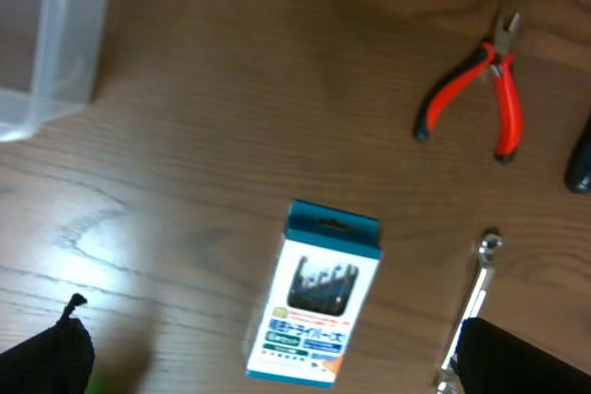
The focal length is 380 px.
> To end up at the screwdriver pack @ (x=329, y=251), should the silver wrench @ (x=491, y=242) be nudged left or right?
Left.
> Moving the pliers @ (x=494, y=57) horizontally to reach the screwdriver pack @ (x=329, y=251): right or left?
Left.
> For the silver wrench @ (x=491, y=242) to reach the pliers @ (x=494, y=57), which vertical direction in the image does it need to move?
Up.
> Does the screwdriver pack @ (x=329, y=251) need to move down or up in the image so that it reaches the pliers @ (x=494, y=57)?
Up.
